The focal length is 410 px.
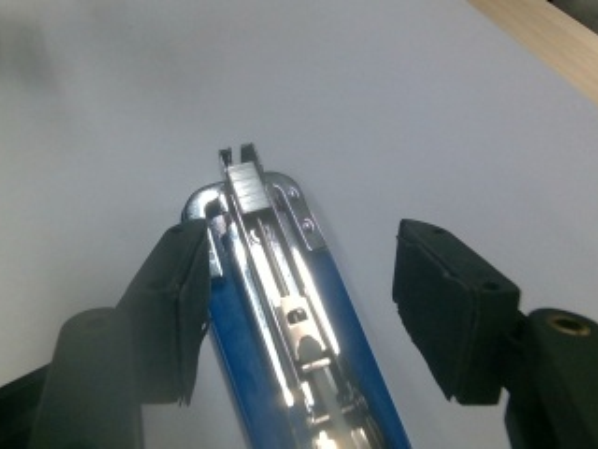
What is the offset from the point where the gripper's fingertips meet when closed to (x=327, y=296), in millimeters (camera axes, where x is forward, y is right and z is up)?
(43, 11, -19)

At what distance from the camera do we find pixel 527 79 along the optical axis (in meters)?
0.26

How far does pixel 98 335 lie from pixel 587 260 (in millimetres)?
205

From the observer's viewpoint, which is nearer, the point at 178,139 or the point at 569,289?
the point at 569,289

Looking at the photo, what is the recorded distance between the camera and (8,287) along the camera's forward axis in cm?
16.1

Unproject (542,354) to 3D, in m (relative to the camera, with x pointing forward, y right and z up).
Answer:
(0.064, 0.037, -0.020)

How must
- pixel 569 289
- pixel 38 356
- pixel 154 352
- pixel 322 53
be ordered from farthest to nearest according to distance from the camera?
pixel 322 53
pixel 569 289
pixel 38 356
pixel 154 352

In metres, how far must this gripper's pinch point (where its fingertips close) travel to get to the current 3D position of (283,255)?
0.03

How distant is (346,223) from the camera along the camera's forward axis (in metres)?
0.19

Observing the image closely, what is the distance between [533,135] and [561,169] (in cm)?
2.5

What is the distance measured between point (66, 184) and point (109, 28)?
0.14 meters

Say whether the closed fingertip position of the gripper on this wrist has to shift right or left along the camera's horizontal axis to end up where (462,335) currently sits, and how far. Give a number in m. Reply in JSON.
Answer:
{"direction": "right", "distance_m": 0.030}

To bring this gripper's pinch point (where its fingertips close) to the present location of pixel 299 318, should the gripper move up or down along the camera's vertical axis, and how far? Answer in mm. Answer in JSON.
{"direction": "down", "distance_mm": 22}

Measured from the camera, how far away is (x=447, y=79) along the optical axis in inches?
10.18

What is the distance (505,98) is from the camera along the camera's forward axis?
25.1 centimetres

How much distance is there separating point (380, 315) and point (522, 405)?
0.324 feet

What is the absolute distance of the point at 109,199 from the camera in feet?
0.62

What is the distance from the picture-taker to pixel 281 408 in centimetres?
12.8

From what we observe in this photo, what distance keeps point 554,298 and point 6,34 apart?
356 millimetres

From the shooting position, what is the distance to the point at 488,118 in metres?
0.24

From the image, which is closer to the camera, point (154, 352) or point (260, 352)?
point (154, 352)

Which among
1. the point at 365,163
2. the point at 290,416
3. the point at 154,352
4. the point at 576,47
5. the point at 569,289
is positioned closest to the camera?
the point at 154,352

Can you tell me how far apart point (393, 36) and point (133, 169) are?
197 millimetres

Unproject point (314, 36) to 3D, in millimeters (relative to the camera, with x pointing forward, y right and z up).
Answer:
(278, 10, 128)

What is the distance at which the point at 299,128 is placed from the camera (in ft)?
0.74

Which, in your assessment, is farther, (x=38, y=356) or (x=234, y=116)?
(x=234, y=116)

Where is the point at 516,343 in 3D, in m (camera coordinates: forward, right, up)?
(0.072, 0.037, -0.020)
